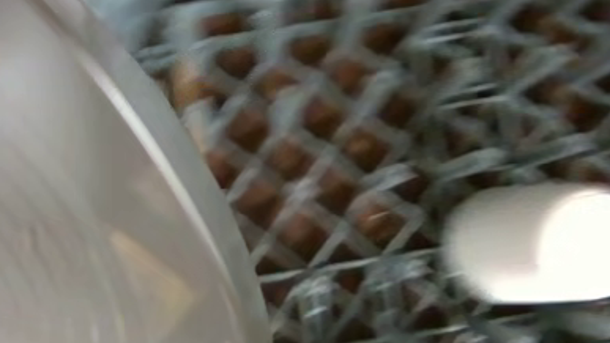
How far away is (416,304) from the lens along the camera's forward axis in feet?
1.181

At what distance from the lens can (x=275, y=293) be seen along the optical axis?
1.160 ft

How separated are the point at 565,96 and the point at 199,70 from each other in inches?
10.66

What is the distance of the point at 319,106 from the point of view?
379mm

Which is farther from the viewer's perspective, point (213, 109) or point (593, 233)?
point (213, 109)

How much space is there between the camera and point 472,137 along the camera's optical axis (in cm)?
37.9

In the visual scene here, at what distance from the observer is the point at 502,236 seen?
291 mm

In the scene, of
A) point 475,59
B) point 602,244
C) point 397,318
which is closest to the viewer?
point 602,244

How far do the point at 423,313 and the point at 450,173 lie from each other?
0.332 feet

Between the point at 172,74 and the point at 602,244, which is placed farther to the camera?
the point at 172,74

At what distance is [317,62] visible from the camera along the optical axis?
1.256 ft

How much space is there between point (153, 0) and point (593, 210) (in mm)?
298

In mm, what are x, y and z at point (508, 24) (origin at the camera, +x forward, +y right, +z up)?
(394, 150, 109)

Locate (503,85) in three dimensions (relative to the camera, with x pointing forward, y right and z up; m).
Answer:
(0.384, 0.143, 0.062)

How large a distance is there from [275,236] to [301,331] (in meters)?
0.068

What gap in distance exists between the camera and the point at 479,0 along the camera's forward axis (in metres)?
0.395

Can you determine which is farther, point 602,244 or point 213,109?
point 213,109

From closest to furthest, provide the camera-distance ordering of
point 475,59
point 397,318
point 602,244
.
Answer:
1. point 602,244
2. point 397,318
3. point 475,59

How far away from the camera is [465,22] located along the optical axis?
392 mm

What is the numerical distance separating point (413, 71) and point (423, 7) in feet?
0.166

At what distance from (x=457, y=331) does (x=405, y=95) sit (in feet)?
0.566

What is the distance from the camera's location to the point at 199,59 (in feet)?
1.233

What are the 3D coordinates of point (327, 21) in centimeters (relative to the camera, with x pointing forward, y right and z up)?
(38.4, 1.5, 11.1)
